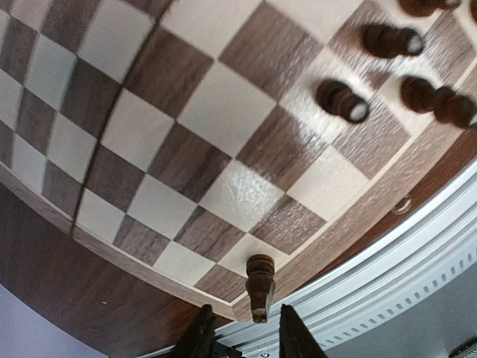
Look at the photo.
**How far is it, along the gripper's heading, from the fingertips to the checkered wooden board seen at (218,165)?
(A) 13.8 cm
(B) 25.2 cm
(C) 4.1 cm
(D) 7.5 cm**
(C)

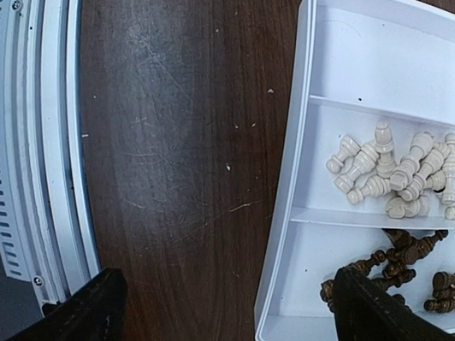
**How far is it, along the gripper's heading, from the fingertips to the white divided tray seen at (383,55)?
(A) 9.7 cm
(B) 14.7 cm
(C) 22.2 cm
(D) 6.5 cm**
(B)

